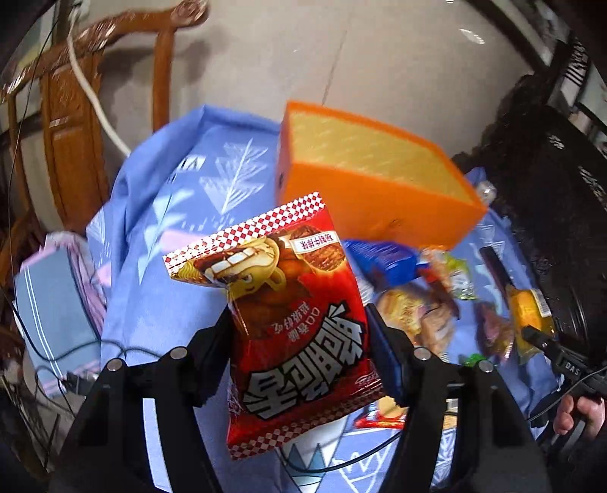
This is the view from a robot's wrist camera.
Quick one: the spot at (246, 383) or the spot at (435, 225), which is farther out from the camera? Format: JSON
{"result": "spot at (435, 225)"}
How far is the spot at (292, 187) from where the picture was taken? Use centimeters. A rough figure will do. Format: JSON
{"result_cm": 25}
Report the depth value at the spot at (372, 109). Use centimeters. A rough figure will do. Format: JSON
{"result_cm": 47}
What's the length of the vector from the spot at (292, 187) to the spot at (264, 182)? Use centimeters. A rough figure will do. Format: JSON
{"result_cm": 14}
Now find how far the spot at (223, 138) is from the spot at (372, 109). Use centimeters. A rough figure will do. Format: JSON
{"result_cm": 36}
Between the spot at (223, 138) and the spot at (264, 182), which is further from where the shot was taken? Format: JSON
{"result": "spot at (223, 138)"}
What's the z-distance of the spot at (216, 417) from the camera? Use centimeters. A rough figure will do. Format: JSON
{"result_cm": 17}
